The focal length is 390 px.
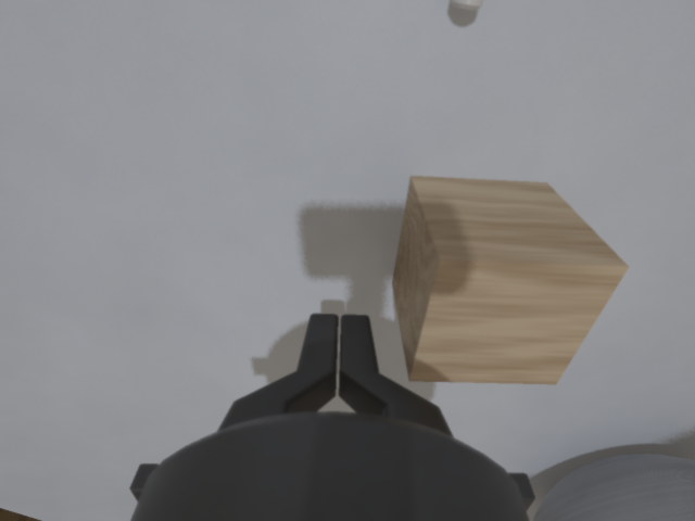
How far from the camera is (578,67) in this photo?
0.109 meters

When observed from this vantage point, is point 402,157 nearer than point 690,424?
Yes

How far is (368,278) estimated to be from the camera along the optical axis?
153mm

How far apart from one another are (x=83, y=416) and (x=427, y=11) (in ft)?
0.777

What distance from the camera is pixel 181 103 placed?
11.3cm

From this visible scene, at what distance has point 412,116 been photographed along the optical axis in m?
0.116

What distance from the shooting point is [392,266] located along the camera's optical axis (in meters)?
0.149

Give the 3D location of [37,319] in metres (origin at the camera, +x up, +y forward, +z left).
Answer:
(-0.024, 0.162, 0.128)

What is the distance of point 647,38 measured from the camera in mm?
105

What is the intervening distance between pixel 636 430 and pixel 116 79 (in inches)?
11.58

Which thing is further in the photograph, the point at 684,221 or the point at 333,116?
the point at 684,221

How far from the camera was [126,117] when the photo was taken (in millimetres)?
115

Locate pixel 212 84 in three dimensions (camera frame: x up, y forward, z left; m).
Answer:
(0.049, 0.110, 0.038)

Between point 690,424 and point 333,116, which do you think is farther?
point 690,424

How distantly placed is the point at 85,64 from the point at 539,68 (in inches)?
4.87

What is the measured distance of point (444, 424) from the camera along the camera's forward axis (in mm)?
93

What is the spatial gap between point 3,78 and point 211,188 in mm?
60
